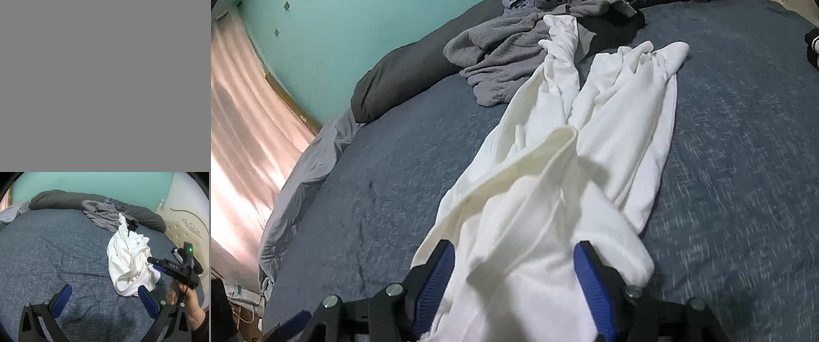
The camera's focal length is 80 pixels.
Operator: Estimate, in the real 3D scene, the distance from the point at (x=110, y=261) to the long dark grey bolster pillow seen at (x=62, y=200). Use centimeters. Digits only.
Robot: 76.6
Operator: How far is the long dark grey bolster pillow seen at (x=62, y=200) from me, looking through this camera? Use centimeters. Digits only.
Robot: 52.4
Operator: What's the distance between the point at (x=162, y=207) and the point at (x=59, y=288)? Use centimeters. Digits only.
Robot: 159.1
